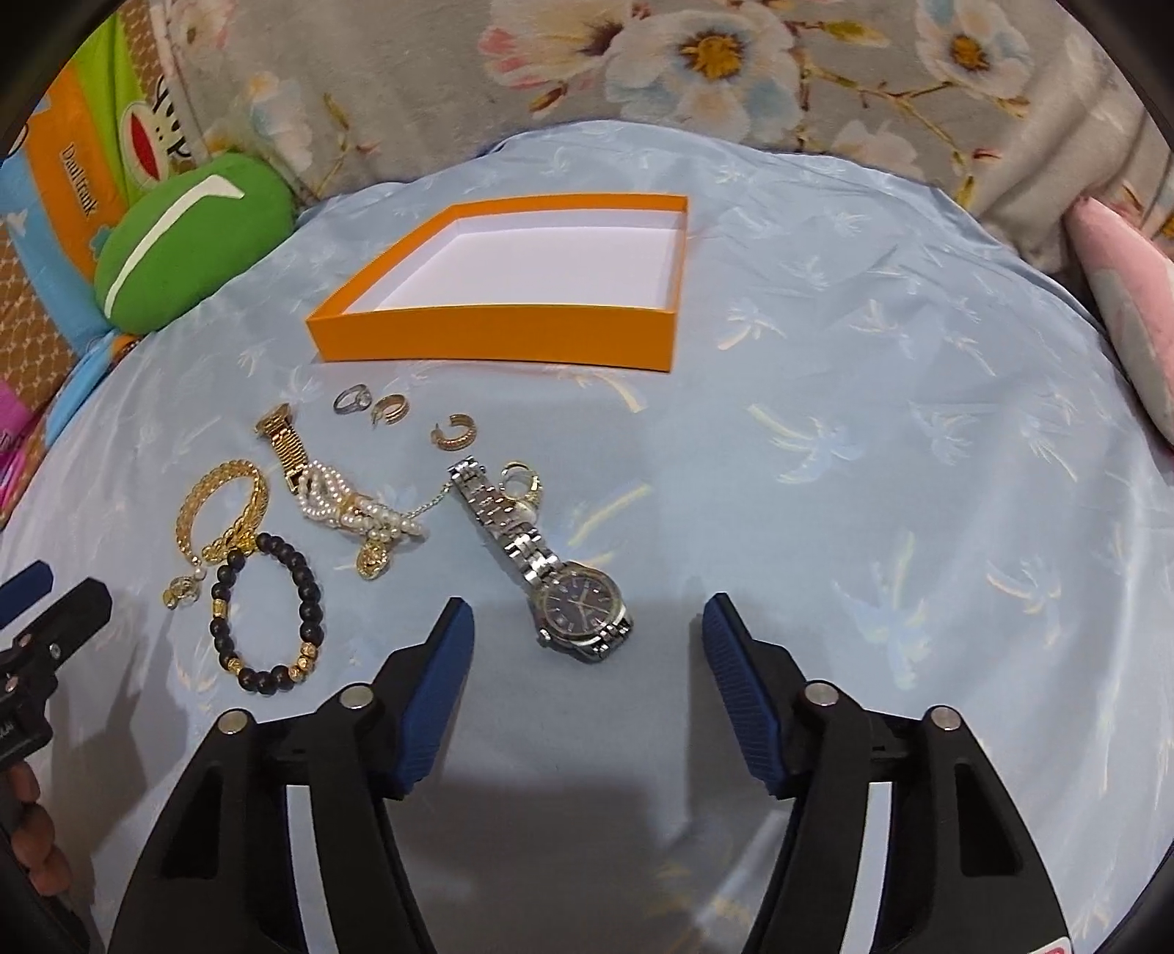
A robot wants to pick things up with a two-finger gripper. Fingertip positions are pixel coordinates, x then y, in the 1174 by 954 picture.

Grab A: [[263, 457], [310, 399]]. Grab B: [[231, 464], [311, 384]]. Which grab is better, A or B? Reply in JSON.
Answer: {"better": "B", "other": "slips"}

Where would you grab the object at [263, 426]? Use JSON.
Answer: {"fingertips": [[252, 447], [303, 408]]}

